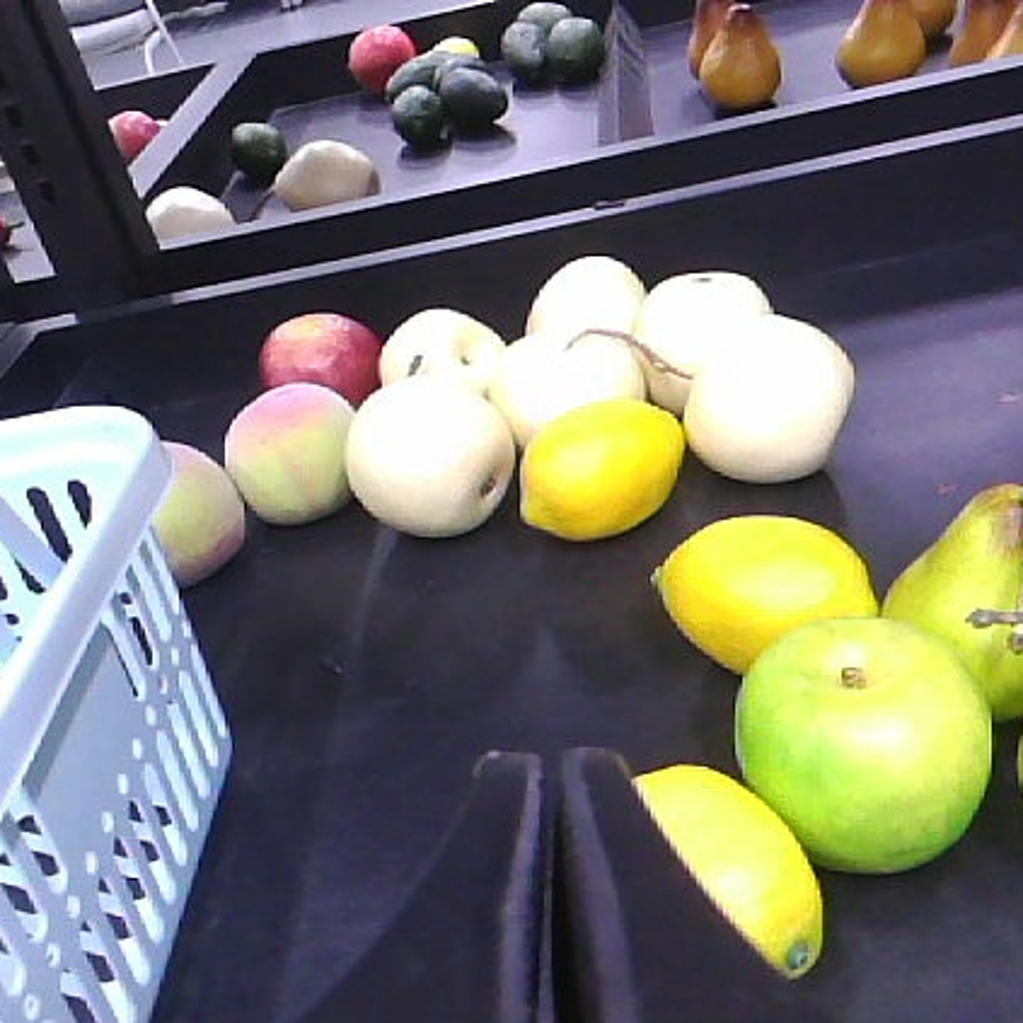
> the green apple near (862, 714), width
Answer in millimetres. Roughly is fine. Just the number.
77
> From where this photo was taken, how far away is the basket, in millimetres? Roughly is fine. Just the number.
301
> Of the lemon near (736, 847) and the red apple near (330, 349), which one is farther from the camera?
red apple
